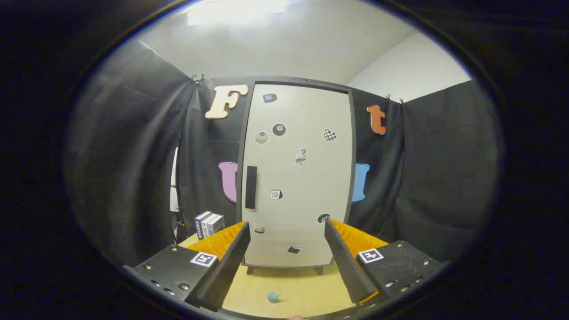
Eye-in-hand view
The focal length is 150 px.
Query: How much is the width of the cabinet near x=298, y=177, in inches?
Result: 14.2 inches.
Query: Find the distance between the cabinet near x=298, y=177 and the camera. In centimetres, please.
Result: 42.7 centimetres.
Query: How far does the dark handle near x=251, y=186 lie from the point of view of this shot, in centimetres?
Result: 41.4 centimetres.
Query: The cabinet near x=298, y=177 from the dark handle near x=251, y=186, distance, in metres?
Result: 0.141 metres.
